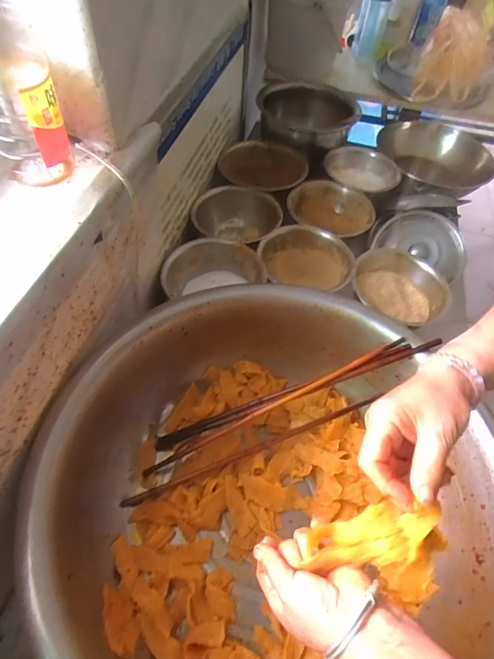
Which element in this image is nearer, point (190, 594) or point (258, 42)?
point (190, 594)

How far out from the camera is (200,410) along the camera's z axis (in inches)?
24.95

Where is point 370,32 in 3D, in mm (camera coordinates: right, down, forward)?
(392, -941, 1288)

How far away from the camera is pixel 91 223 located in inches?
17.57

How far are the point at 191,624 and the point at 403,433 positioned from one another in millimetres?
369

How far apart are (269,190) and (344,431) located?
0.559 m

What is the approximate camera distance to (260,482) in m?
0.574

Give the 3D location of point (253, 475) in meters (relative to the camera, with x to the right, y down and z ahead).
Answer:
(0.010, 0.213, 0.590)

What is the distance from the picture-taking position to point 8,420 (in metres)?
0.411

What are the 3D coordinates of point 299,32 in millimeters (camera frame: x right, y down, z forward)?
(150, -844, 1155)

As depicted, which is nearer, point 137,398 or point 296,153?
point 137,398

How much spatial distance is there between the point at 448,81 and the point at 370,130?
10.53 inches

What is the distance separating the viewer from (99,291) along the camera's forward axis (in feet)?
1.715

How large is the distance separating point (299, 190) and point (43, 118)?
0.597m

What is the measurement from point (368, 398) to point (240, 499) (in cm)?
25.7

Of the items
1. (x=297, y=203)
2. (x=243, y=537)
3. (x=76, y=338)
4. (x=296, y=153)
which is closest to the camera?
(x=76, y=338)

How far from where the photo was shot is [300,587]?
335mm

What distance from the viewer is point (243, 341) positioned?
66.1 centimetres

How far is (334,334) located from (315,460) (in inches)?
7.55

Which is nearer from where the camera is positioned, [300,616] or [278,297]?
[300,616]

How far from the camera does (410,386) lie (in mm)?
334

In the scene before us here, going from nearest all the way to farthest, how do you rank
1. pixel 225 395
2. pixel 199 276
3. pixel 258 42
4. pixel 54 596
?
pixel 54 596 → pixel 225 395 → pixel 199 276 → pixel 258 42

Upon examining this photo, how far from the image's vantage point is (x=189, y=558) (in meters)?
0.529
